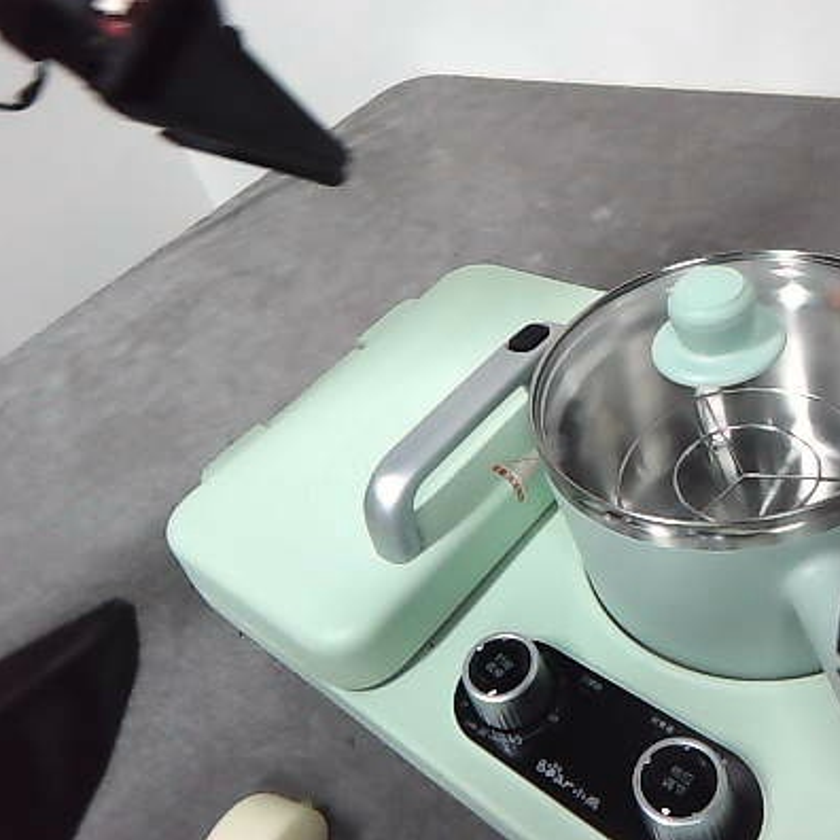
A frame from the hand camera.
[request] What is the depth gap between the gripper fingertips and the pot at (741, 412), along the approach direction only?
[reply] ~0.258 meters
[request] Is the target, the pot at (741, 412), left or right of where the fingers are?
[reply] right
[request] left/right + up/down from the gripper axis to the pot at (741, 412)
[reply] 0.103 meters to the right, 0.075 meters down
